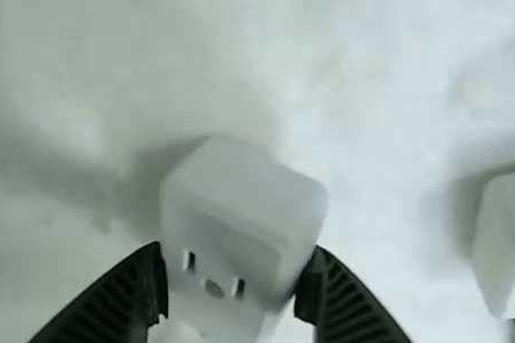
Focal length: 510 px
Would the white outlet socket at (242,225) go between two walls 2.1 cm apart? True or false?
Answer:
False.
